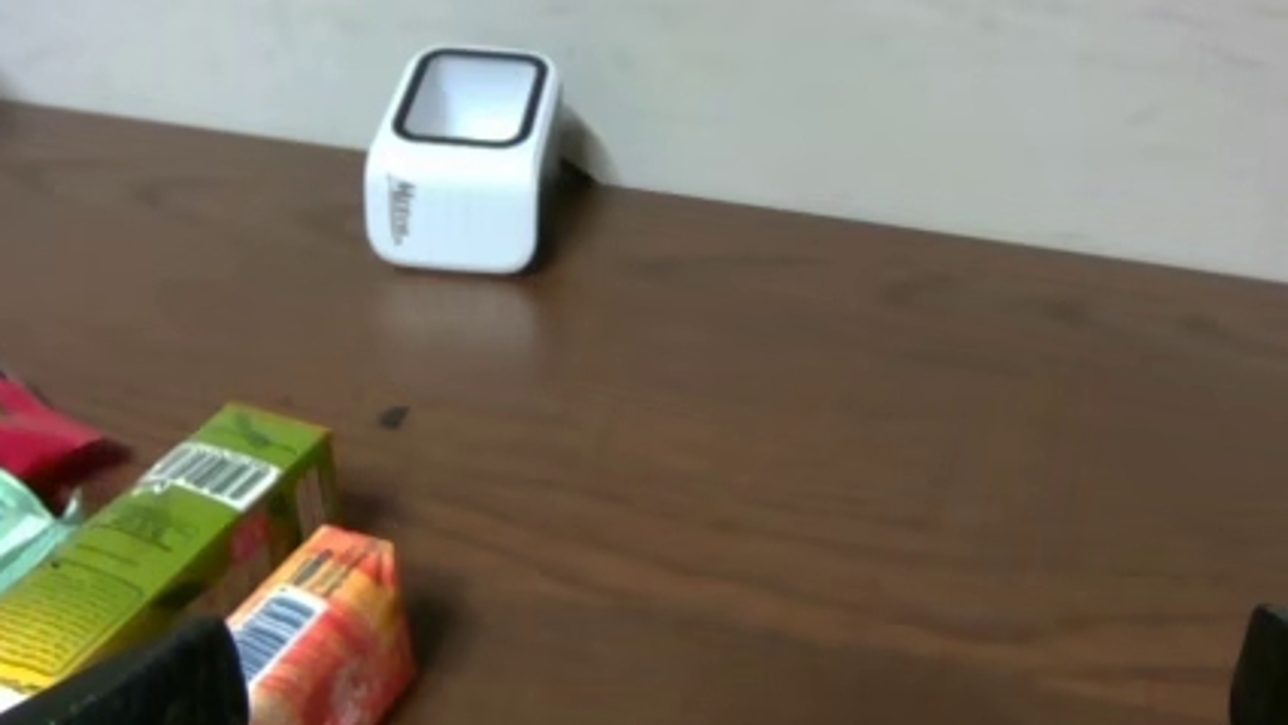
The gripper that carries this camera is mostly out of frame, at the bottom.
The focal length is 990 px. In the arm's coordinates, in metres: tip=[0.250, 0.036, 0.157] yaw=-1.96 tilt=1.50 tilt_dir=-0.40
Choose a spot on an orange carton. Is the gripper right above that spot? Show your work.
Orange carton: pixel (319, 629)
Spot straight below the gripper: below the picture
Error right in the picture ≈ -0.095 m
Error up in the picture ≈ 0.109 m
Picture right, in the arm's axes = (cos(yaw), sin(yaw)) = (cos(-1.96), sin(-1.96)) = (-0.379, -0.925)
Picture up, in the arm's axes = (-sin(yaw), cos(yaw)) = (0.925, -0.379)
Move = error right × picture right + error up × picture up = -0.095 × (-0.379, -0.925) + 0.109 × (0.925, -0.379) = (0.137, 0.047) m
New position = tip + move = (0.250, 0.036) + (0.137, 0.047) = (0.387, 0.083) m
Distance to move = √(0.137² + 0.047²) = 0.145 m
Lined up (within 0.02 m)? 0.145 ≥ 0.02, so no
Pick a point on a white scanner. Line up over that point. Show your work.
White scanner: pixel (462, 165)
Spot straight below the gripper: below the picture
Error right in the picture ≈ -0.126 m
Error up in the picture ≈ 0.400 m
Picture right, in the arm's axes = (cos(yaw), sin(yaw)) = (cos(-1.96), sin(-1.96)) = (-0.379, -0.925)
Picture up, in the arm's axes = (-sin(yaw), cos(yaw)) = (0.925, -0.379)
Move = error right × picture right + error up × picture up = -0.126 × (-0.379, -0.925) + 0.400 × (0.925, -0.379) = (0.418, -0.035) m
New position = tip + move = (0.250, 0.036) + (0.418, -0.035) = (0.668, 0.001) m
Distance to move = √(0.418² + (-0.035)²) = 0.419 m
Lined up to begin with (within 0.02 m)? 0.419 ≥ 0.02, so no
